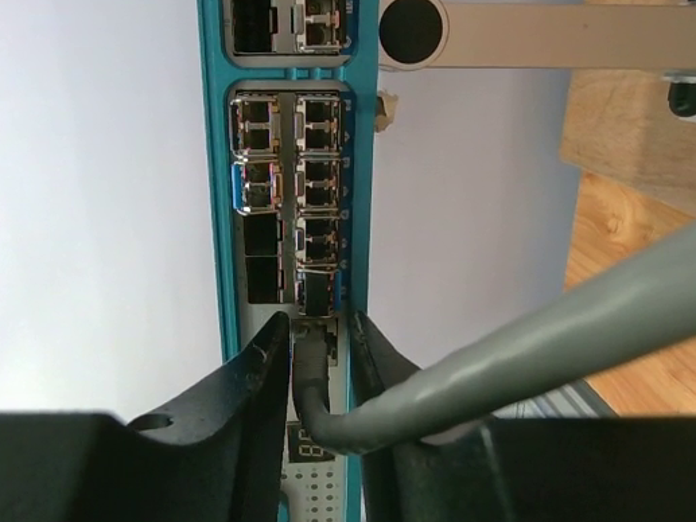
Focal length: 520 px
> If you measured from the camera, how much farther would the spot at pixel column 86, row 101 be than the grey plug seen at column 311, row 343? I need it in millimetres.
Approx. 375 millimetres.
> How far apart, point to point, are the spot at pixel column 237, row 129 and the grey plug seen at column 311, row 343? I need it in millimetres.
Approx. 60 millimetres.
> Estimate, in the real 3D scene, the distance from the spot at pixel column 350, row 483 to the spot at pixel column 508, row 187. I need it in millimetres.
Approx. 480 millimetres.
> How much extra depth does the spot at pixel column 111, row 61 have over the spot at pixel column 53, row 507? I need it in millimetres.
Approx. 480 millimetres.
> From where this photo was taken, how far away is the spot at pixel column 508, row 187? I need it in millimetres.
Approx. 593 millimetres.
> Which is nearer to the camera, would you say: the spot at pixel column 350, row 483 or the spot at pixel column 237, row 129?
The spot at pixel column 237, row 129.
